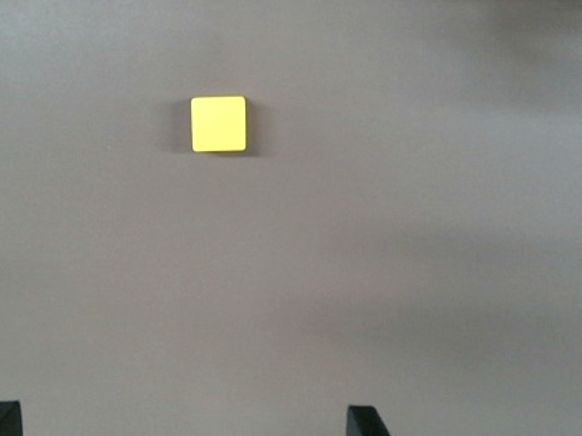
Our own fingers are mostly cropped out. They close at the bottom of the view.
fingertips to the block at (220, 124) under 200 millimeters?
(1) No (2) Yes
1
